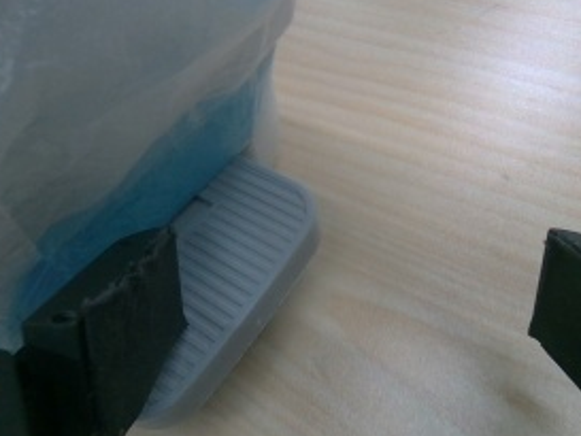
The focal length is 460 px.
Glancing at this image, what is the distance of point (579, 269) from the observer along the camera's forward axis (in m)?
0.07

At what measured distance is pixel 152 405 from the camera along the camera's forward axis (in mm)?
85

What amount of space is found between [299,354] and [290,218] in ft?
0.14

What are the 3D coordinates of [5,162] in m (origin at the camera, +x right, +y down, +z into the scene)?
(-0.040, -0.008, 0.067)

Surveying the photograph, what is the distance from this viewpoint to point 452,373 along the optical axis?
11.8 cm

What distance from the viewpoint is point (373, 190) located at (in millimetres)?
157

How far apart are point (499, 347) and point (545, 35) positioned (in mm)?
144

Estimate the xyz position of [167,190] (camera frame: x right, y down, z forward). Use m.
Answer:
(-0.026, -0.006, 0.101)

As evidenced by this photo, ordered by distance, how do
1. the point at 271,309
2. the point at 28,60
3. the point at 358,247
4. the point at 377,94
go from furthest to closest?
1. the point at 377,94
2. the point at 358,247
3. the point at 271,309
4. the point at 28,60

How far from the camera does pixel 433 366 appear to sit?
0.12m

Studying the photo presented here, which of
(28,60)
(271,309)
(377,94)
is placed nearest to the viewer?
(28,60)

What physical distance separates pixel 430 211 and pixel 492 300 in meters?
0.04

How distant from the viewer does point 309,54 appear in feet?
0.68

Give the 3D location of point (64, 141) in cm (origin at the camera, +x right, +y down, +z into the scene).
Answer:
(-3.4, -1.2, 7.3)

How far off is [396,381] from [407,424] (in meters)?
0.01

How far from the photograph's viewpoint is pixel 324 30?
21.4cm

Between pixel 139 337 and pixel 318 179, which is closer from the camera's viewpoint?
pixel 139 337

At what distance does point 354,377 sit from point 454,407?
2.6cm

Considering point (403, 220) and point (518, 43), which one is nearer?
point (403, 220)

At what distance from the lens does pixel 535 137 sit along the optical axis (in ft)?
0.52

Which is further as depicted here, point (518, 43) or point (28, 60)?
point (518, 43)

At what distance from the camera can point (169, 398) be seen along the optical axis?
0.280ft

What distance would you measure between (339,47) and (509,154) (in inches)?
3.56
